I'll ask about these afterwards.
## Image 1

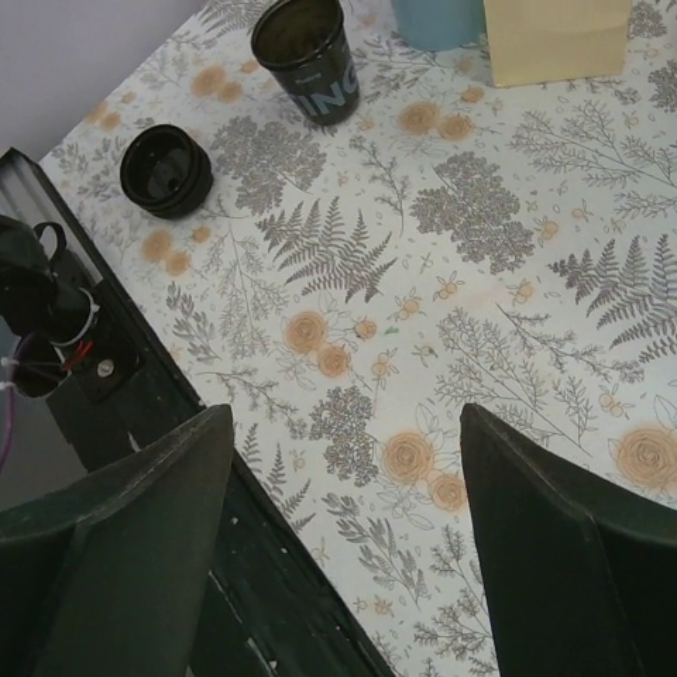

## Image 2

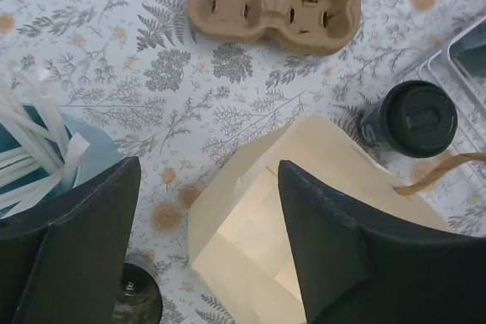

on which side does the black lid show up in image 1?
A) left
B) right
A) left
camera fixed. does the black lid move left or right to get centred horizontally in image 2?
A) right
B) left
B) left
